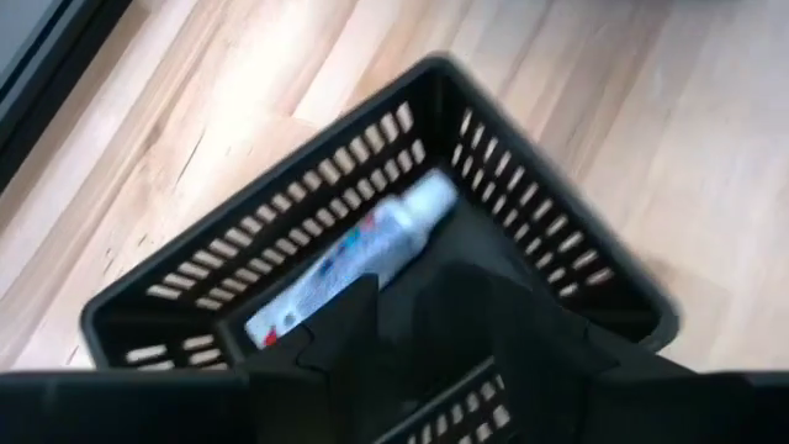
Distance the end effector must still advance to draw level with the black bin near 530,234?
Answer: ~0.040 metres.
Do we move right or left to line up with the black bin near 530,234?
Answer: Right.
